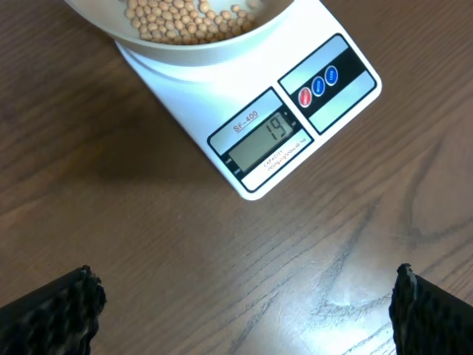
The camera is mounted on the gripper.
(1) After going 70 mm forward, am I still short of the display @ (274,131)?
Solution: yes
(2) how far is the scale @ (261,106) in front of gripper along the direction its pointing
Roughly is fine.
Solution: Estimated 179 mm.
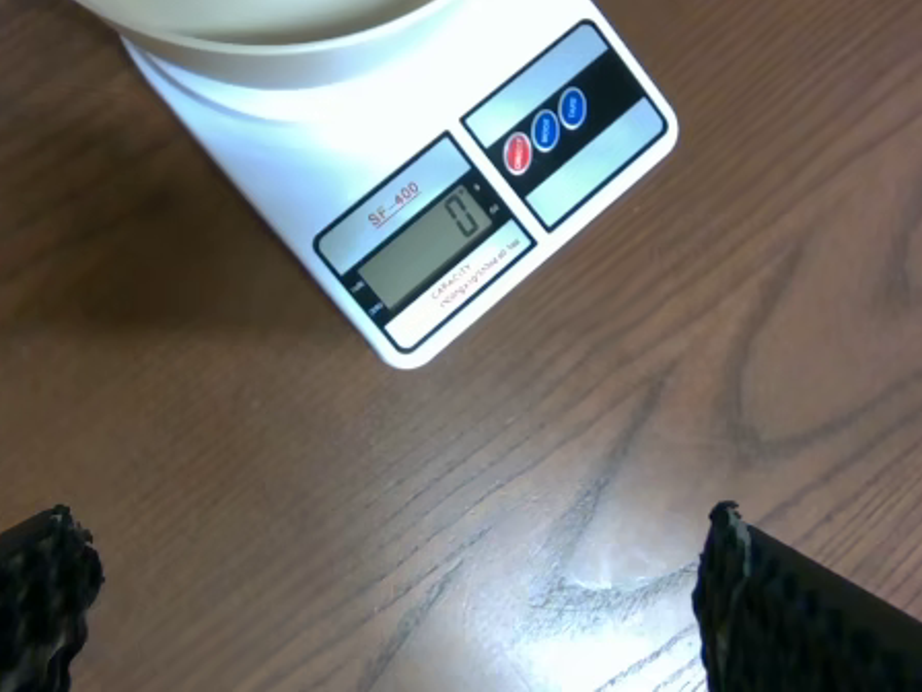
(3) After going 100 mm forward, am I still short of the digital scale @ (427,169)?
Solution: yes
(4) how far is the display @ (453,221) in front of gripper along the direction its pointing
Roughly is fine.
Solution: Estimated 173 mm.
